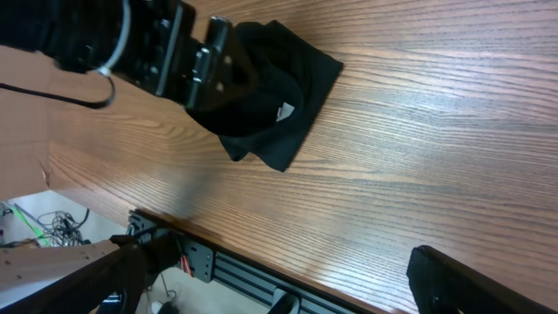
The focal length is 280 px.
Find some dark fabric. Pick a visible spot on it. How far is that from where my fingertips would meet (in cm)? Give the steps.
Where the fingertips would meet: pixel (275, 259), depth ≈ 9.5 cm
Dark fabric: pixel (299, 71), depth ≈ 40.4 cm
Forward = object depth - fingertip depth = 40.4 - 9.5 = 30.9 cm
Right of the fingertips ≈ 3.3 cm
Down from the fingertips ≈ -15.6 cm
Straight-line distance = √(forward² + right² + down²) = √(30.9² + 3.3² + (-15.6)²) = 34.8 cm
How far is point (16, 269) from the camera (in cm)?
28.2
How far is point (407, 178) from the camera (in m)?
0.375
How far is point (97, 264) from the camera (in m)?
0.075
